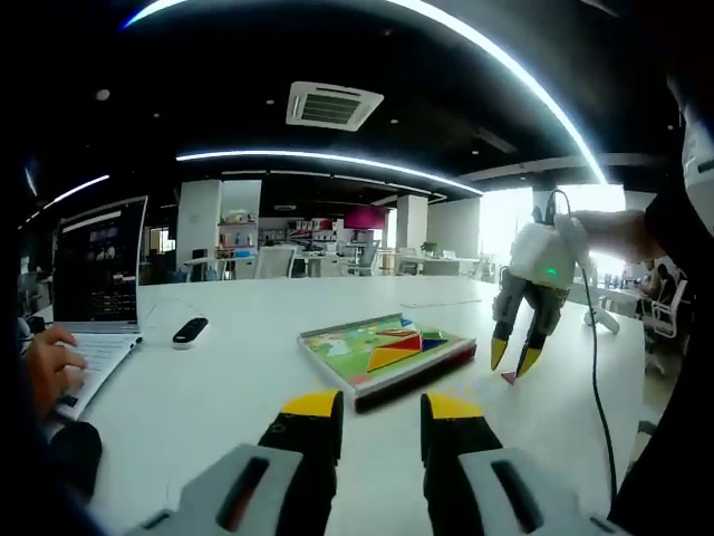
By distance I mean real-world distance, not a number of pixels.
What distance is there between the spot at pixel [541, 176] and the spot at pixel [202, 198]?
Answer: ~6811 millimeters
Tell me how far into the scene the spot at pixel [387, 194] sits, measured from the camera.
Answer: ~5861 millimeters
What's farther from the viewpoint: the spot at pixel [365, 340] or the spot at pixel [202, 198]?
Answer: The spot at pixel [202, 198]
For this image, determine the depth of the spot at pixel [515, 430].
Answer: ~167 millimeters
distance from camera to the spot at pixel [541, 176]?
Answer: ~3242 millimeters
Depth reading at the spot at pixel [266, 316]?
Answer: ~490 millimeters
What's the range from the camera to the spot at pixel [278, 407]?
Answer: ~206 millimeters
